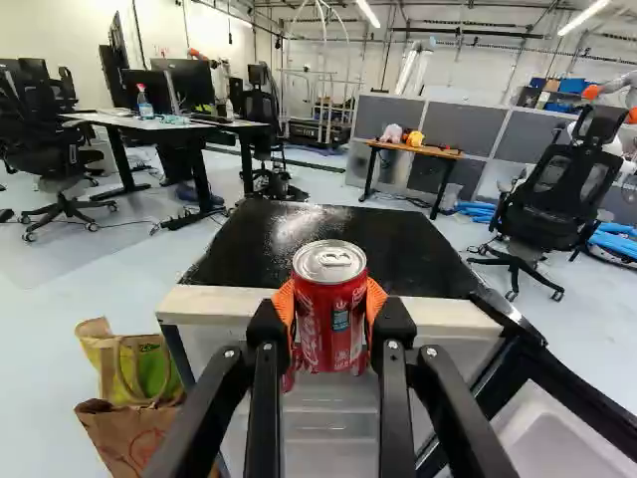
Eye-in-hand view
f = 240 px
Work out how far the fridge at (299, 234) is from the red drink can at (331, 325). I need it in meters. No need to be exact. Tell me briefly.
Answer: The distance from the fridge at (299, 234) to the red drink can at (331, 325) is 0.31 m.
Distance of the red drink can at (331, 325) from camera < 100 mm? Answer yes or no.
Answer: No
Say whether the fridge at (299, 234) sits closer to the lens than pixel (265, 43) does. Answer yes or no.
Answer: Yes
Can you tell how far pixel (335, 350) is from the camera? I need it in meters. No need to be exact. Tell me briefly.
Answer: The z-distance from the camera to pixel (335, 350) is 0.19 m.
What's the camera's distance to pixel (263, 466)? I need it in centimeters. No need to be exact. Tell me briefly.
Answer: The z-distance from the camera to pixel (263, 466) is 8 cm.
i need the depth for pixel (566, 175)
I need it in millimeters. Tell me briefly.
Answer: Seen from the camera, pixel (566, 175) lies at a depth of 1322 mm.
